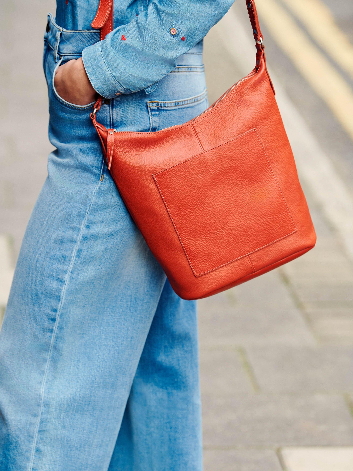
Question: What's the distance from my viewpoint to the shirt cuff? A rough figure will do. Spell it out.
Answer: one hundred thirty-nine centimetres

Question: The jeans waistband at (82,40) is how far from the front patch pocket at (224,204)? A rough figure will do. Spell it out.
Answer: thirty-five centimetres

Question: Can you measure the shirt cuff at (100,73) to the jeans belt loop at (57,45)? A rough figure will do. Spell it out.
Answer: eleven centimetres

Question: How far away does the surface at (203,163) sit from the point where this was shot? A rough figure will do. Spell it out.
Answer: one hundred forty-five centimetres

